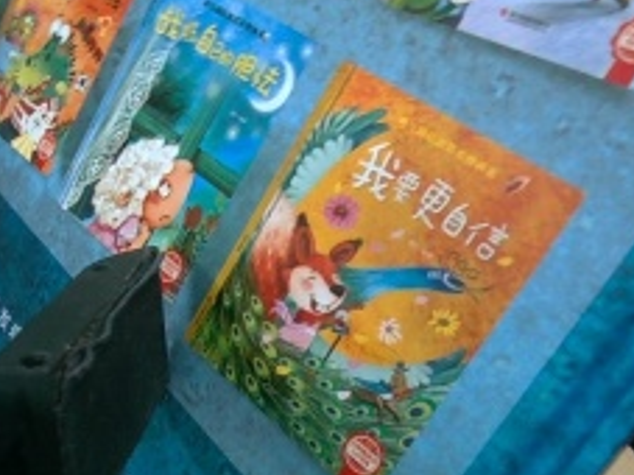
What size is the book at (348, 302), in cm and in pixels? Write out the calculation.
True size ≈ 5.1 cm
Opposite edges: (272, 417), (466, 126)
Size in the image = √((466 − 272)² + (417 − 126)²) = 350 px
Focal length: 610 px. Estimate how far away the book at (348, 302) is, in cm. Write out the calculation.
Depth = focal length × true size ÷ size in the image = 610 × 5.1 ÷ 350 = 8.9 cm
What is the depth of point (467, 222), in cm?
8.9
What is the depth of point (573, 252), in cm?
8.1
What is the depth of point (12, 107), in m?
0.14
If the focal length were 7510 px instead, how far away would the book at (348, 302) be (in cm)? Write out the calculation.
Depth = focal length × true size ÷ size in the image = 7510 × 5.1 ÷ 350 = 109.4 cm
